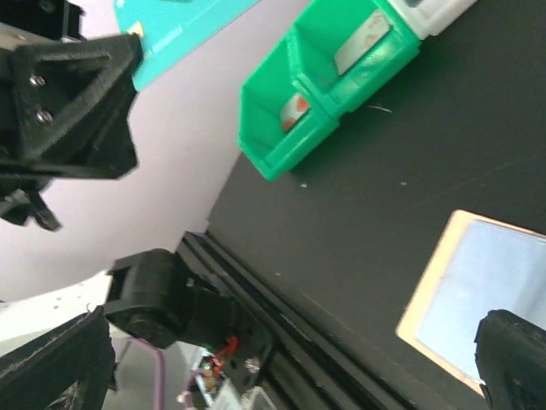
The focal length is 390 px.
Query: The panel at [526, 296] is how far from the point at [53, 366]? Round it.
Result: 24 cm.
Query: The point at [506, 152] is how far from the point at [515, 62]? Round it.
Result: 8 cm.
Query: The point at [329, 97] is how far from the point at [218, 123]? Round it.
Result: 35 cm.
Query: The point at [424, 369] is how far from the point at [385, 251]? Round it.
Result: 10 cm.
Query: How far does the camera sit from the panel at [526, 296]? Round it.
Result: 23 cm.
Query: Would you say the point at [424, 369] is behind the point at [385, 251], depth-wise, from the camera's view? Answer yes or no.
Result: No.
